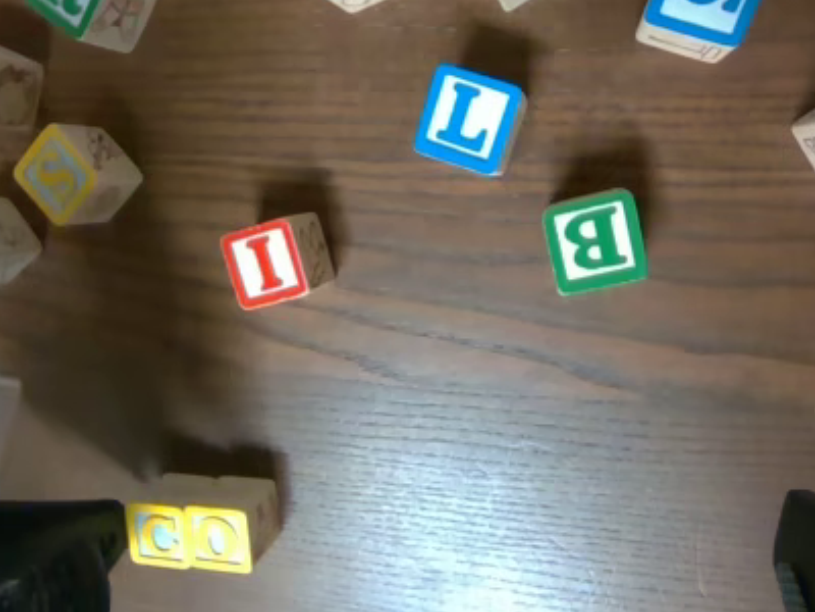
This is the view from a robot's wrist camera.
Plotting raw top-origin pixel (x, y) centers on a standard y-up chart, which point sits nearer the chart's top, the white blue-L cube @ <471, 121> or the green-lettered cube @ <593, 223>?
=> the green-lettered cube
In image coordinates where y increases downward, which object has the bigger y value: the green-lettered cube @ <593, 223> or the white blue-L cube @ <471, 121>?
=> the green-lettered cube
